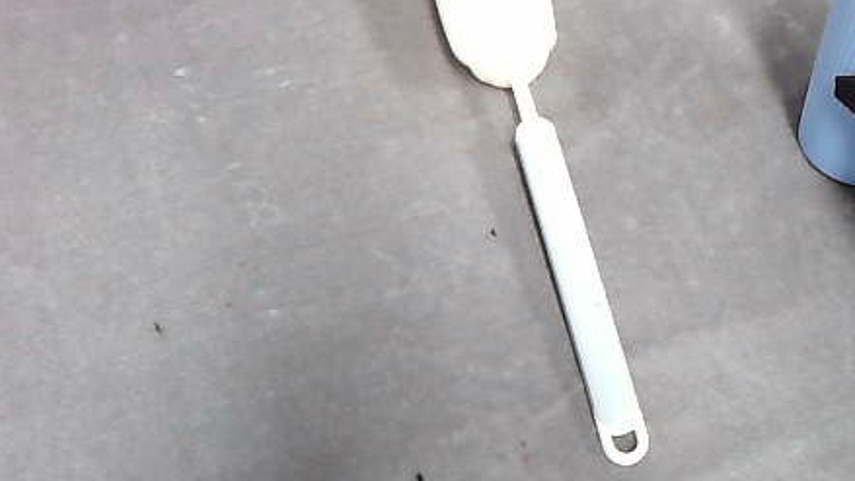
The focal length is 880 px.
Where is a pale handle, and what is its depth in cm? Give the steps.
Location: (579, 287)
Endpoints: (532, 117), (631, 463)
Size in pixels = √((631 - 532)² + (463 - 117)²) = 360 px
Real size ≈ 16.3 cm
Distance from the camera = focal length · real size / size in pixels = 880 · 16.3 / 360 = 39.8 cm
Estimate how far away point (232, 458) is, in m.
0.338
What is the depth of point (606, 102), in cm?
44.2
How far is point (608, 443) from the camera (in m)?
0.360
